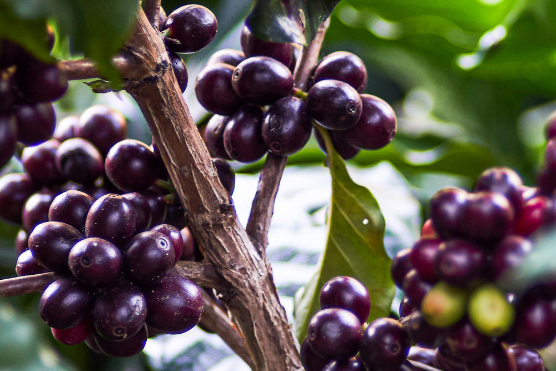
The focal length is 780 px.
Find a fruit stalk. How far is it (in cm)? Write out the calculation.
Location: (279, 162)
Edges: (259, 252), (329, 18)
Size in the image = √((329 − 259)² + (252 − 18)²) = 244 px
Real size ≈ 7.0 cm
Depth = focal length × real size / size in the image = 780 × 7.0 / 244 = 22.4 cm
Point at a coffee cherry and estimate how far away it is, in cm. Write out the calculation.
Location: (262, 80)
Edges: (232, 78), (293, 82)
Size in the image = √((293 − 232)² + (82 − 78)²) = 61 px
Real size ≈ 1.6 cm
Depth = focal length × real size / size in the image = 780 × 1.6 / 61 = 20.5 cm
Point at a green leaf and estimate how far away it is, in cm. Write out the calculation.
Location: (349, 247)
Edges: (301, 341), (327, 135)
Size in the image = √((327 − 301)² + (341 − 135)²) = 208 px
Real size ≈ 6.3 cm
Depth = focal length × real size / size in the image = 780 × 6.3 / 208 = 23.6 cm
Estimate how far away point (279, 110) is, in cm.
21.0
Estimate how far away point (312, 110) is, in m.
0.211
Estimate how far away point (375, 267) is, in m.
0.236
